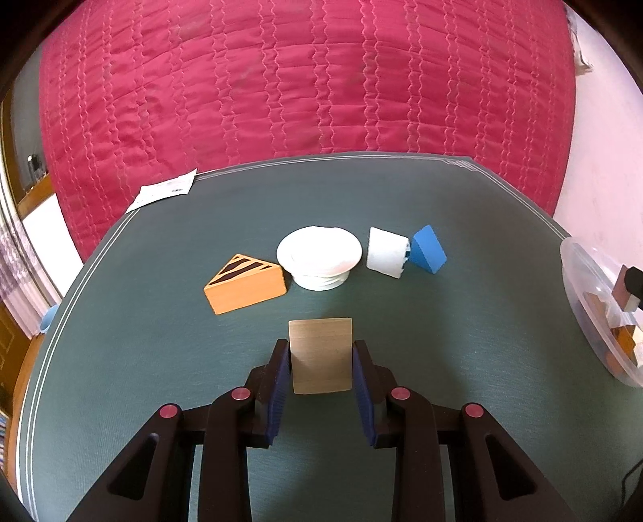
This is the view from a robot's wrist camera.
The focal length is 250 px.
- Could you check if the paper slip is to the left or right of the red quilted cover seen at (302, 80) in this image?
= left
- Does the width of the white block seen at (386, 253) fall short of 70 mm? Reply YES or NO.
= YES
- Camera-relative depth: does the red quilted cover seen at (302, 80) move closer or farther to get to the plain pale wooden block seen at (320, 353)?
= closer
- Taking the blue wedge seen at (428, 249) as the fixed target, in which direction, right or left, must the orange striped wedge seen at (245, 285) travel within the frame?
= right
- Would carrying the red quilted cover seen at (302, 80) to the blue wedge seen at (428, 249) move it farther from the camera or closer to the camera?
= closer
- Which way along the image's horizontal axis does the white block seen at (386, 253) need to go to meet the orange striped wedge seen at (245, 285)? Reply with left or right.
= left
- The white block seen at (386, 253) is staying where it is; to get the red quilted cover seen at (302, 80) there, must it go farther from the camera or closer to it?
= closer
